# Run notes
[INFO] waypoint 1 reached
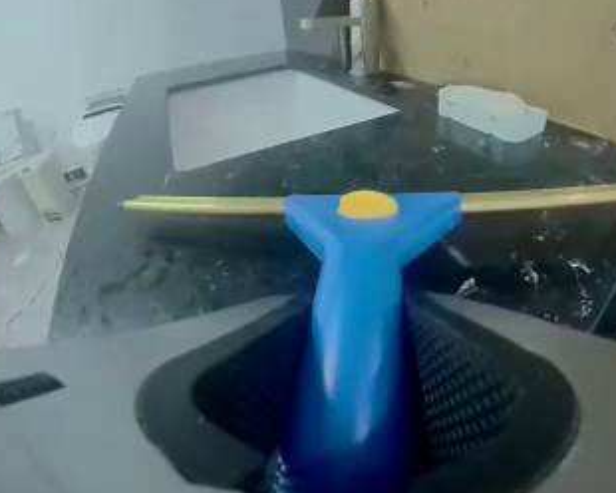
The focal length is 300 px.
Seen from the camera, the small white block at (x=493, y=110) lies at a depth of 25 centimeters.
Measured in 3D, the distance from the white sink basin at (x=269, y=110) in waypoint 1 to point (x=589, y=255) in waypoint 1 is 42 centimeters.
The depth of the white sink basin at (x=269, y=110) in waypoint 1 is 42 centimeters.
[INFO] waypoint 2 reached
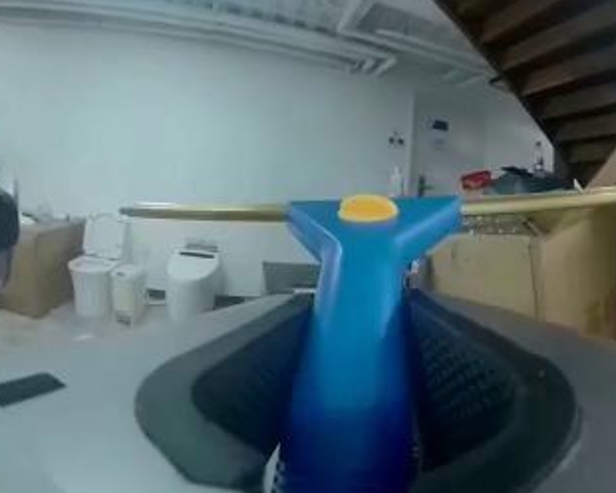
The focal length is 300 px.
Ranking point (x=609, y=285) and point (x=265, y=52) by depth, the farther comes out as point (x=265, y=52).
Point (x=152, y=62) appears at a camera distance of 237 centimeters.
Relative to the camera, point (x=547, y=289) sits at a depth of 51 centimeters.
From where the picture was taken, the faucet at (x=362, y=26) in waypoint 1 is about 43 centimeters away.
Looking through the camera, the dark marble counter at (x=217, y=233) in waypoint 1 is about 21 centimeters away.
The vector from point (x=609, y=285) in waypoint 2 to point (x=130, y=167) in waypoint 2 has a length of 320 centimeters.
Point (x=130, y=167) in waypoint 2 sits 256 centimeters from the camera.
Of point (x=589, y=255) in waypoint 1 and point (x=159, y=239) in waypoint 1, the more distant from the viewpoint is point (x=159, y=239) in waypoint 1.
